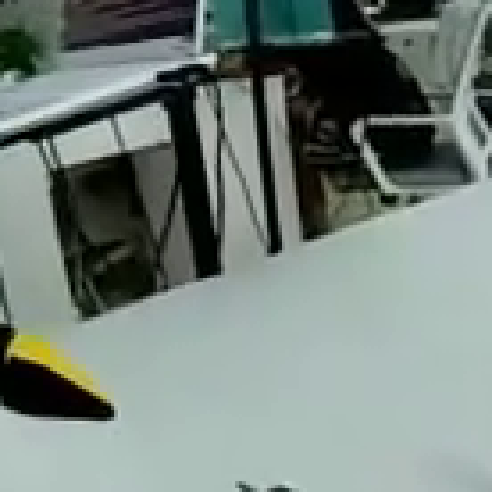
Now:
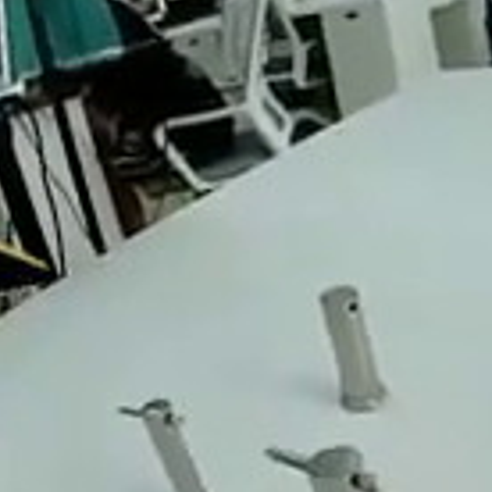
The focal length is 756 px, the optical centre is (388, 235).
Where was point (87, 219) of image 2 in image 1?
[264, 204]
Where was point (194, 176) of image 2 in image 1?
[384, 179]
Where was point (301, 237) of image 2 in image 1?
[488, 289]
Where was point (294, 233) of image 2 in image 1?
[485, 279]
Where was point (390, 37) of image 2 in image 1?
out of view
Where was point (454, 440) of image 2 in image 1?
out of view
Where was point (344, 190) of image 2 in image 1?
out of view
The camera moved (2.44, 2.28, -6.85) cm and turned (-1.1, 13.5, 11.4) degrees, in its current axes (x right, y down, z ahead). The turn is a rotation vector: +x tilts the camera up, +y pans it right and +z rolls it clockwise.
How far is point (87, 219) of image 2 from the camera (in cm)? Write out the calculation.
Same point in image 1: (264, 204)
Lens distortion: too large to triangulate
Depth ≈ 202.3 cm
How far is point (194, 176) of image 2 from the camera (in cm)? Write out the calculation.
Same point in image 1: (384, 179)
Lens distortion: too large to triangulate
Depth ≈ 232.8 cm
